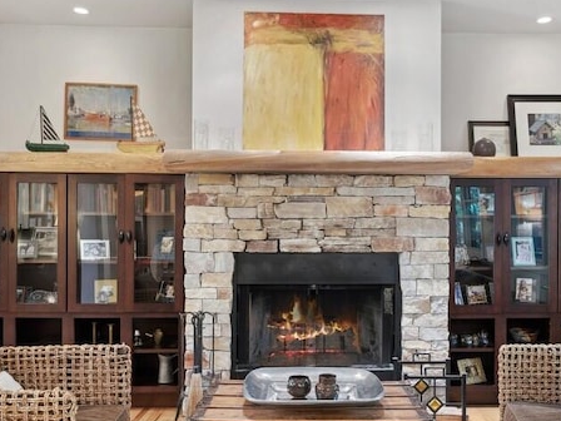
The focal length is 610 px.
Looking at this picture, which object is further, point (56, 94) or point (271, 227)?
point (56, 94)

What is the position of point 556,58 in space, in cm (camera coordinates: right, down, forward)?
(217, -120, 467)

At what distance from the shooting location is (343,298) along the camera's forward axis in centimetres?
414

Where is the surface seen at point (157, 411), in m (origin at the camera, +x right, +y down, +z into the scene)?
(-0.83, 1.36, 4.13)

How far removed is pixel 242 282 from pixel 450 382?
5.38ft

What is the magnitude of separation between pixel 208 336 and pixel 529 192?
2424 millimetres

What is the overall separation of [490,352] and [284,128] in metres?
2.16

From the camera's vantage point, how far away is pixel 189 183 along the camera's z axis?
159 inches

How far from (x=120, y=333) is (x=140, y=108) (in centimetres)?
171

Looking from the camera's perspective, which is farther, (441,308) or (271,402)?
(441,308)

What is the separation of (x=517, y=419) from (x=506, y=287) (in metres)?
1.75

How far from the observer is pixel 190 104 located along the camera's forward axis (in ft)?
15.6

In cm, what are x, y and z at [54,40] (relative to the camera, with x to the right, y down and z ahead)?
(-171, -129, 473)

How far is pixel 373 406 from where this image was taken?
8.10 feet

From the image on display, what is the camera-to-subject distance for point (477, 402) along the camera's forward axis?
4150 millimetres

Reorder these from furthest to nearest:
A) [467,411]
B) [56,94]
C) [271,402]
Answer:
1. [56,94]
2. [467,411]
3. [271,402]

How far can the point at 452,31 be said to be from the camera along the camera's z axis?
4.68 metres

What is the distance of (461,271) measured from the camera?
4207 millimetres

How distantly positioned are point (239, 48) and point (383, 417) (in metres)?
2.72

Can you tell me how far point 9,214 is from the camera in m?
4.19

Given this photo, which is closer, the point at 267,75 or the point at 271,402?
the point at 271,402

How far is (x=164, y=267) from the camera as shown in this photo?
423cm

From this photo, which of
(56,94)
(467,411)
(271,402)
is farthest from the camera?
(56,94)
